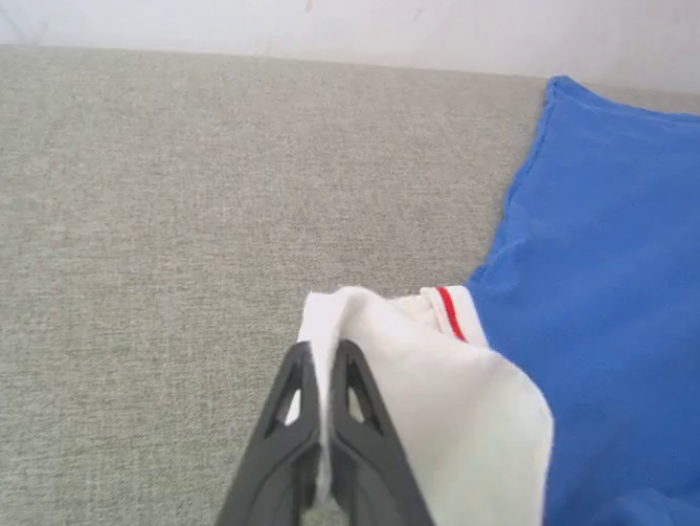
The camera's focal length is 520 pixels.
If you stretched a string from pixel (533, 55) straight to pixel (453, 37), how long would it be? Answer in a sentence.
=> The Euclidean distance from pixel (533, 55) to pixel (453, 37) measures 9.7 cm.
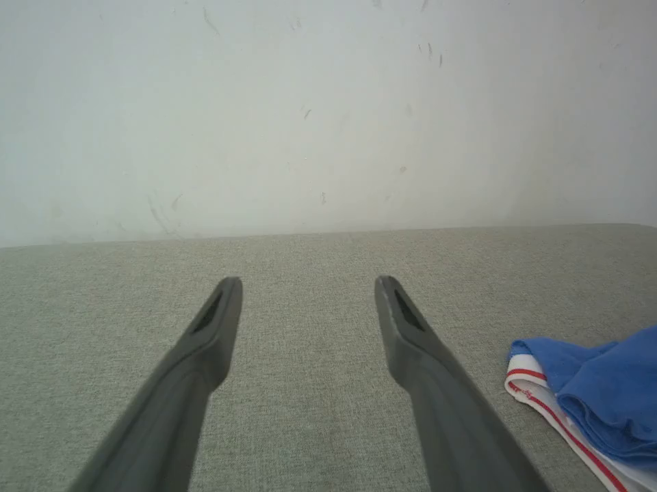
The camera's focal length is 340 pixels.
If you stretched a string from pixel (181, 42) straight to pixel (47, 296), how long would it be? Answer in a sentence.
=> The Euclidean distance from pixel (181, 42) to pixel (47, 296) measures 32.6 cm.
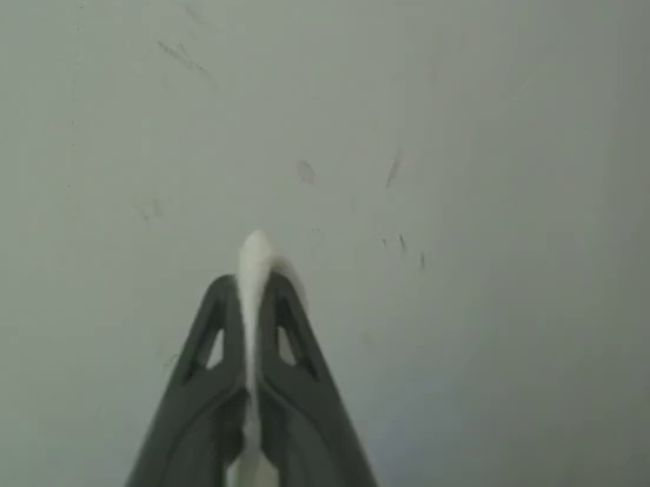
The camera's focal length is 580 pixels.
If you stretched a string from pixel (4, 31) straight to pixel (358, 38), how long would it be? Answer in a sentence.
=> The Euclidean distance from pixel (4, 31) to pixel (358, 38) measures 21.2 cm.
